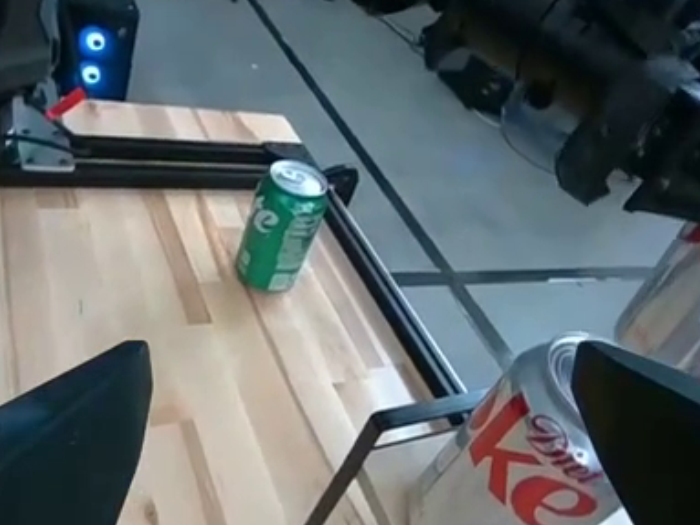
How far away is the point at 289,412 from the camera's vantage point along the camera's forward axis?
0.49 metres

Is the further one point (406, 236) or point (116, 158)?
point (406, 236)

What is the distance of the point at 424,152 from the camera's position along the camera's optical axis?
2872 mm

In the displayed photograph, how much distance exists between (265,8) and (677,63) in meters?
3.79

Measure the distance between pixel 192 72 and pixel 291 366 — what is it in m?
2.46

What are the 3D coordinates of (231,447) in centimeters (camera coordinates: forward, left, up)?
(44.8, 9.1, -14.1)

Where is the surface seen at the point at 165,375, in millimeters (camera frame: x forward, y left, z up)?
(474, 150, -92)

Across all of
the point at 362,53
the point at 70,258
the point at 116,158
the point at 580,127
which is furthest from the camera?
the point at 362,53

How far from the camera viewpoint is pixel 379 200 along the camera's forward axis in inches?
94.38

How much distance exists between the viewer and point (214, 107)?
2517mm

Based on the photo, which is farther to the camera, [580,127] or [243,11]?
[243,11]

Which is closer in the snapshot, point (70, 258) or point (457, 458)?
point (457, 458)

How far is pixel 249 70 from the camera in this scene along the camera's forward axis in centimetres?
290.8

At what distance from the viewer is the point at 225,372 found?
1.636 feet

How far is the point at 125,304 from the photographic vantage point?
51.5 centimetres

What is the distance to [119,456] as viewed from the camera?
90 mm

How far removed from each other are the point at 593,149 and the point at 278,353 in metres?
0.37

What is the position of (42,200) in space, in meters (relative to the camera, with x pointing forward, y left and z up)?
(0.576, 0.306, 0.062)

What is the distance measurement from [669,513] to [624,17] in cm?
24.3

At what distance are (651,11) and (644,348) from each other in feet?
0.51

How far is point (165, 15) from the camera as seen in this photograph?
3.07 m

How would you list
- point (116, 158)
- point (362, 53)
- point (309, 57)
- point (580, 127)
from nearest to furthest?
point (580, 127), point (116, 158), point (309, 57), point (362, 53)

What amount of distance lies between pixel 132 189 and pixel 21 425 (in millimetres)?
610
